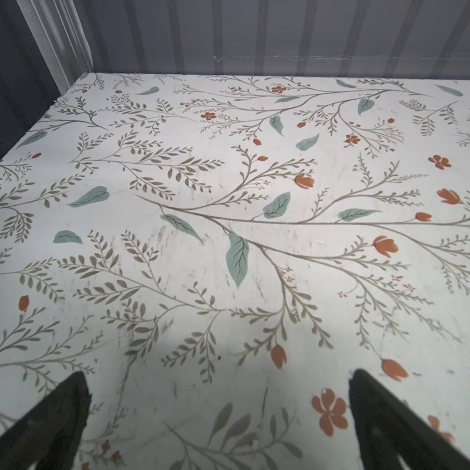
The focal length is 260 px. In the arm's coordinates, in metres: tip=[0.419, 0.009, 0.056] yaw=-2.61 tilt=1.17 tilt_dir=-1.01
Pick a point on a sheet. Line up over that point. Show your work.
Sheet: pixel (216, 242)
Going straight down, the gripper lands at: (220, 409)
Offset right in the picture ≈ -0.002 m
Offset up in the picture ≈ 0.094 m
Picture right, in the arm's axes = (cos(yaw), sin(yaw)) = (cos(-2.61), sin(-2.61)) = (-0.862, -0.507)
Picture up, in the arm's axes = (-sin(yaw), cos(yaw)) = (0.507, -0.862)
Move = offset right · picture right + offset up · picture up = -0.002 · (-0.862, -0.507) + 0.094 · (0.507, -0.862) = (0.049, -0.080) m
Target = tip + move = (0.419, 0.009) + (0.049, -0.080) = (0.468, -0.071) m
Distance to move = √(0.049² + (-0.080)²) = 0.094 m
Lined up before the move (within 0.02 m)? 0.094 ≥ 0.02, so no
